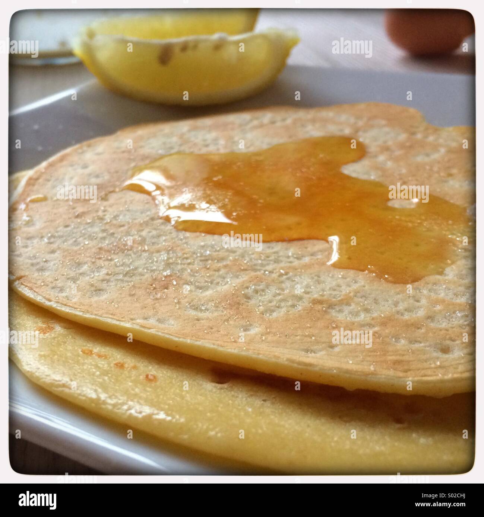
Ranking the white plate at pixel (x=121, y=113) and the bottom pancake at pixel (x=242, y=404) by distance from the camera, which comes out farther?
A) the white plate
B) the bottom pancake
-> A
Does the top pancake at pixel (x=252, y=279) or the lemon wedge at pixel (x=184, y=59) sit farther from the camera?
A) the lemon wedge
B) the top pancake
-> A
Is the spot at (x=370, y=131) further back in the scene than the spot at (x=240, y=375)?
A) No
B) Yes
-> B
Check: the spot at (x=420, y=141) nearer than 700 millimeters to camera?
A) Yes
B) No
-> A
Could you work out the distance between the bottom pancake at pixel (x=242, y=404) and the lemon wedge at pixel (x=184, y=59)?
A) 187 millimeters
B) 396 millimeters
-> A
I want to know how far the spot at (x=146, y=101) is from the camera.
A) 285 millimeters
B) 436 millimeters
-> B
